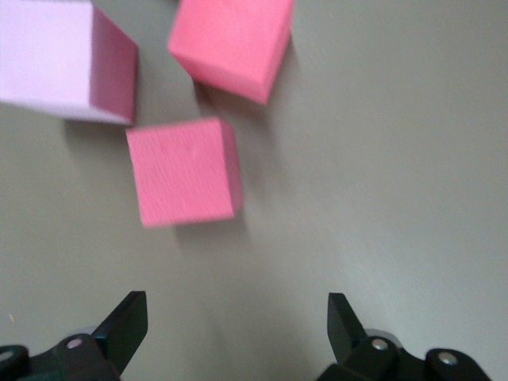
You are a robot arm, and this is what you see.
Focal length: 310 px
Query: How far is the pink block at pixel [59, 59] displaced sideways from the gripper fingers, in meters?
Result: left by 0.109m
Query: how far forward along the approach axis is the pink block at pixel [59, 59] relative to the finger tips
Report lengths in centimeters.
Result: ~3.3cm
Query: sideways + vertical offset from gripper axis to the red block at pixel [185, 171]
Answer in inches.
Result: left by 1.3in; up by 2.9in
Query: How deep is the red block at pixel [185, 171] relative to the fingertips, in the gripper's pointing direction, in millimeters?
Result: ~33mm
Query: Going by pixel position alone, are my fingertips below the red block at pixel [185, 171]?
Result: yes
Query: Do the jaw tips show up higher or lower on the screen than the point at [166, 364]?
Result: higher
